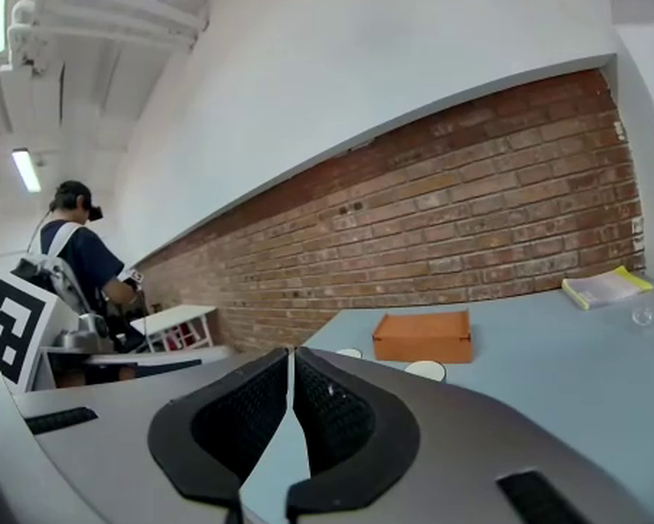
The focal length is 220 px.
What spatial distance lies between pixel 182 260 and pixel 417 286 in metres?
2.041

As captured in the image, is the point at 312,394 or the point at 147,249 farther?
the point at 147,249

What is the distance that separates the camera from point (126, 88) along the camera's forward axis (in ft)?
4.068

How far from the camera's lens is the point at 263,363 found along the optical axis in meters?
0.092

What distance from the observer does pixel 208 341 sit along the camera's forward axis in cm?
157.9

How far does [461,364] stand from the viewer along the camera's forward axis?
1.514ft

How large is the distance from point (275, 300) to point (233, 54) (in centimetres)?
145.9

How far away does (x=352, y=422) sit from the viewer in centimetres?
7.1

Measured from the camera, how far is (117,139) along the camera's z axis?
6.042ft

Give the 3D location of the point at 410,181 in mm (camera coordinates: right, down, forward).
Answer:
(311, -287, 754)

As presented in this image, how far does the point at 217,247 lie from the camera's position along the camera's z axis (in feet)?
4.781

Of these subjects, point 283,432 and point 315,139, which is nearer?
point 283,432

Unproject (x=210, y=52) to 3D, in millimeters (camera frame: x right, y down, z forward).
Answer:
(-694, -1348, 904)

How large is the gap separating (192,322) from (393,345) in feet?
5.420

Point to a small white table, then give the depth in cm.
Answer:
[179,318], 147.8 cm

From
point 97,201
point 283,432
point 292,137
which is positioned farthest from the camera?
point 97,201

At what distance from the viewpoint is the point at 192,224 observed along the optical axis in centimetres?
135.2

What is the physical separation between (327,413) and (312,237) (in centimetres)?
95.9
